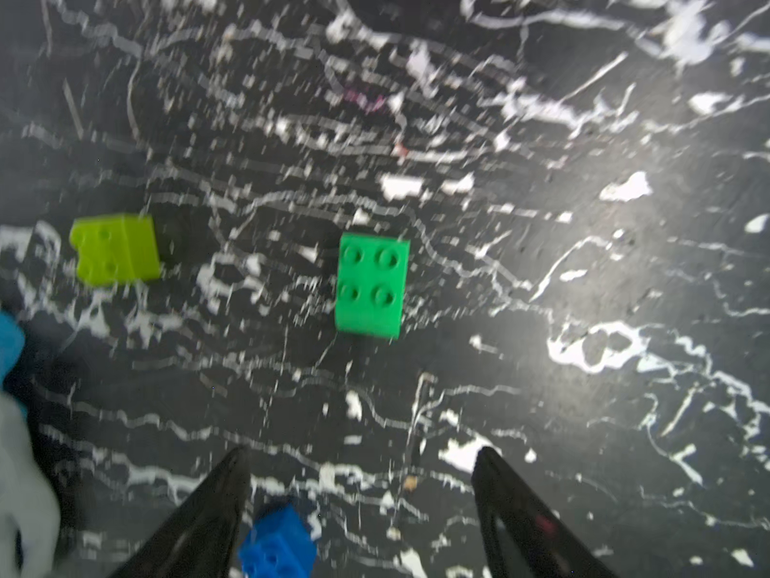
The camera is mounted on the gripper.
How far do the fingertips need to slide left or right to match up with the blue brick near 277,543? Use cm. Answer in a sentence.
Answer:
Compared with the fingertips, the blue brick near 277,543 sits off to the side by 4.8 centimeters left.
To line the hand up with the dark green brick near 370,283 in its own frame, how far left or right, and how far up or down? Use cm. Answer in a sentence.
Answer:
The alignment correction needed for the dark green brick near 370,283 in the end effector's frame is 0.3 centimeters right and 2.1 centimeters up.
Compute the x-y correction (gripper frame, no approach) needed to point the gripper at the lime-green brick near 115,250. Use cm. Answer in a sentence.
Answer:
The alignment correction needed for the lime-green brick near 115,250 in the tool frame is 12.9 centimeters left and 2.7 centimeters up.
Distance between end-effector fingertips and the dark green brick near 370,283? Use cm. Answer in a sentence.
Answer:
The gap from the gripper tips to the dark green brick near 370,283 is around 7.3 centimeters.
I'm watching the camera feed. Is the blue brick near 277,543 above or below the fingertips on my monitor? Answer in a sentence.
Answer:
In the image, the blue brick near 277,543 is below the fingertips.
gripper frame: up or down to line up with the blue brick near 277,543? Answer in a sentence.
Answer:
For pointing at the blue brick near 277,543, the required vertical shift in the tool frame is down.
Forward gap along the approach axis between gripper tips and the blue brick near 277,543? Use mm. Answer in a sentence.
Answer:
The blue brick near 277,543 lies ahead of the gripper tips, along the gripper axis, by 37 millimeters.
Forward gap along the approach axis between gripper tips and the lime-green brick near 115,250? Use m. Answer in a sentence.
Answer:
For the fingertips to be even with the lime-green brick near 115,250, the arm must advance 0.095 meters.
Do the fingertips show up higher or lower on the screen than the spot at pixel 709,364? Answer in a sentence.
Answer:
The fingertips are lower in the camera image.
